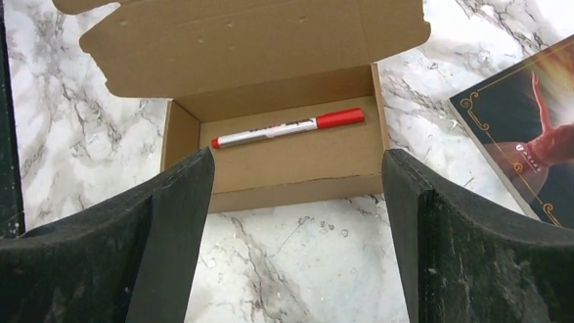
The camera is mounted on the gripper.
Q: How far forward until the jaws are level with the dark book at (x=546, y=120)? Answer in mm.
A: ~97mm
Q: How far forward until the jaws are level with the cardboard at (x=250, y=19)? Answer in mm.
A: ~150mm
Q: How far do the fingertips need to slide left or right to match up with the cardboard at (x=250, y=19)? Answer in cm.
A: Left 3.8cm
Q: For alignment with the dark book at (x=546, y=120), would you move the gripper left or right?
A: Right
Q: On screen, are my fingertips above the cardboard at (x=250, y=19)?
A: No
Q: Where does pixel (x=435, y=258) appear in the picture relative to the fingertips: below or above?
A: Below
